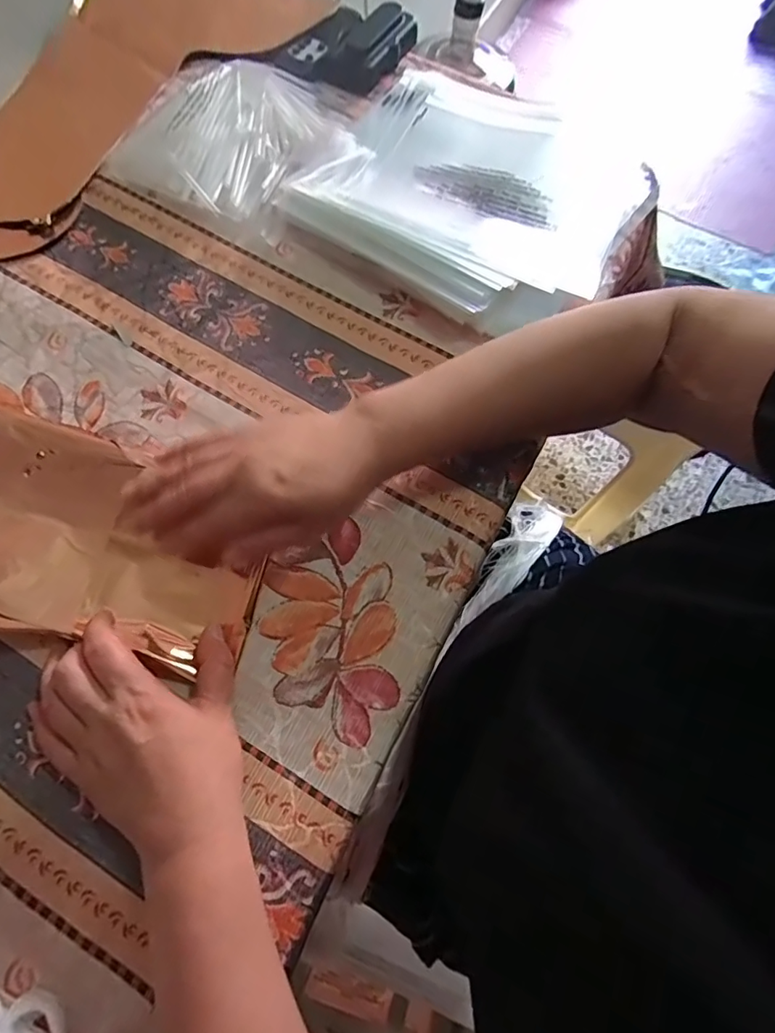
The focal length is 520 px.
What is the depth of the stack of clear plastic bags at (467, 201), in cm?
44.8
